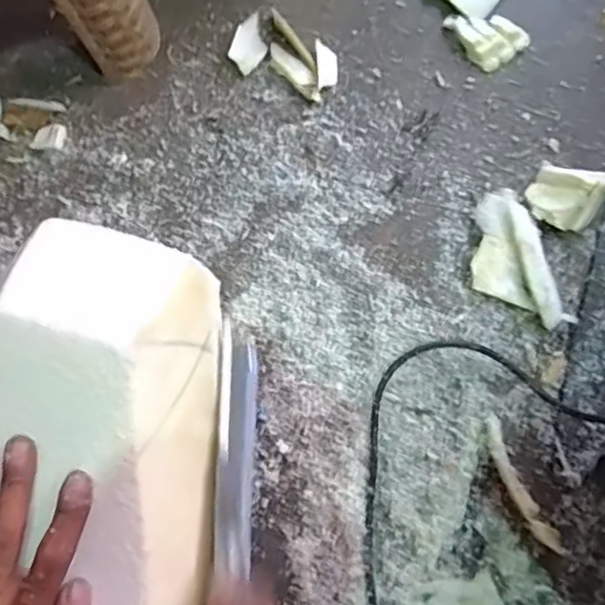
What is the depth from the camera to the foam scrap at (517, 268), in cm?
52.7
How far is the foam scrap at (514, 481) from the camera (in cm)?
48.1
